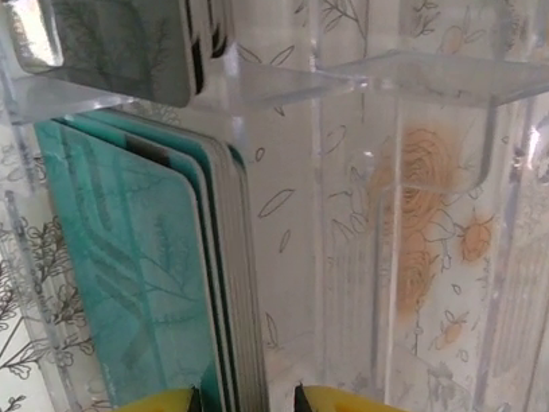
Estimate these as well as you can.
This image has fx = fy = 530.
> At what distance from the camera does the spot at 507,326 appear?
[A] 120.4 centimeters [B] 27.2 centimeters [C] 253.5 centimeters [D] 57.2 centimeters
B
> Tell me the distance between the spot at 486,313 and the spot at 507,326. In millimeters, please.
29 millimeters
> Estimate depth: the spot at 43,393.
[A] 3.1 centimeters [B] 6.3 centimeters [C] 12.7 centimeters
C
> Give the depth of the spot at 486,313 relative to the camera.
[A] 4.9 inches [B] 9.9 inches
B
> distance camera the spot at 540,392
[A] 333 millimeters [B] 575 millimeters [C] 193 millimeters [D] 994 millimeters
A
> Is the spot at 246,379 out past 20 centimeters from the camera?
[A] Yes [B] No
B
